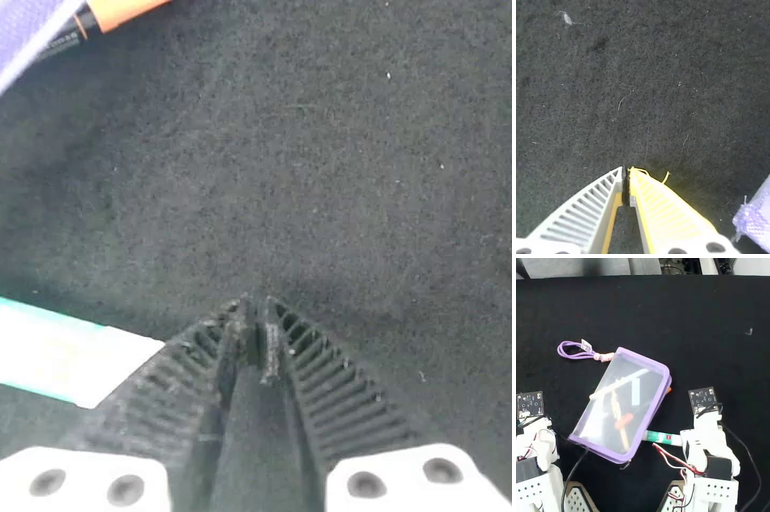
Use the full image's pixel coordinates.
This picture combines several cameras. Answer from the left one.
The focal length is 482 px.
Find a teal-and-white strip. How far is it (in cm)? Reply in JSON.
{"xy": [37, 348], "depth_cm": 13.0}
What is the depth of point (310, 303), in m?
0.14
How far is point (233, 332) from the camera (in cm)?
11.6
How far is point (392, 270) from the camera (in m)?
0.15
